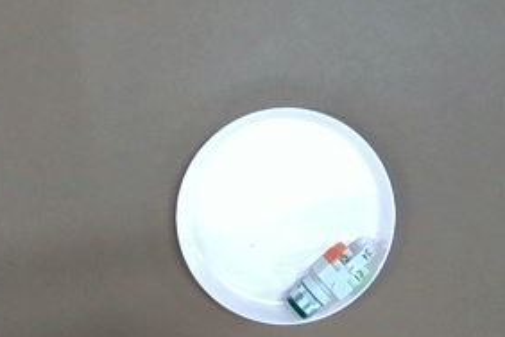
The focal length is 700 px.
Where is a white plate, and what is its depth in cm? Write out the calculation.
Pixel: (285, 183)
Edge pixels: (176, 216), (394, 216)
Size in pixels = 394 - 176 = 218 px
True size ≈ 18.6 cm
Distance from the camera = focal length * true size / size in pixels = 700 * 18.6 / 218 = 59.7 cm
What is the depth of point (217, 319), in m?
0.61
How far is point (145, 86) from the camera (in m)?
0.60
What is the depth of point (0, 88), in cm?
60.2
